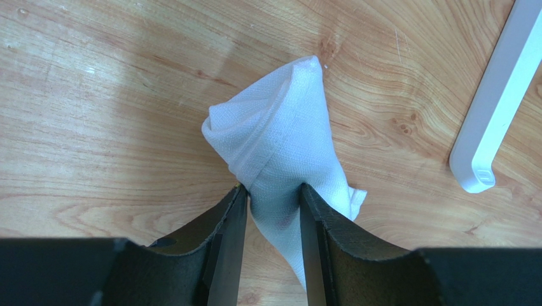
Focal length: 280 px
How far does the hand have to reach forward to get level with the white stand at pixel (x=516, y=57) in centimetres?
10.0 cm.
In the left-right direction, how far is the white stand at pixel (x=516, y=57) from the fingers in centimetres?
Right 17.5 cm.
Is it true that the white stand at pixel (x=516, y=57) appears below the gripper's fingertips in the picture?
No.
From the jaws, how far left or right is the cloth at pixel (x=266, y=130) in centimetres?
Left 0.3 cm.
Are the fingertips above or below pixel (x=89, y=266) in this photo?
Above.
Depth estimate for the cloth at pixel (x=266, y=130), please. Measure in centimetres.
12.0 cm.
